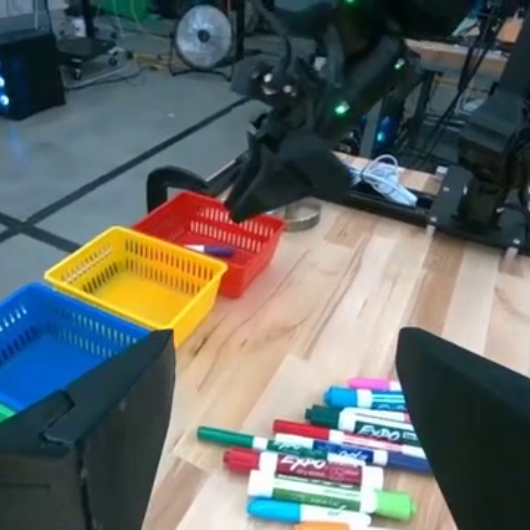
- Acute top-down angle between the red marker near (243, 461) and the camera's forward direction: 86 degrees
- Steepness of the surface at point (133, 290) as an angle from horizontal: 1 degree
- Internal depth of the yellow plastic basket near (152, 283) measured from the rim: 53 mm
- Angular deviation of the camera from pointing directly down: 53 degrees
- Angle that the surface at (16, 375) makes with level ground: 5 degrees
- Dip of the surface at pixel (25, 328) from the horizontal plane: 81 degrees
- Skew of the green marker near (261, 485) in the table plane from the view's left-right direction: 6 degrees
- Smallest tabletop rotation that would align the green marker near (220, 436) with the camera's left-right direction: 11 degrees
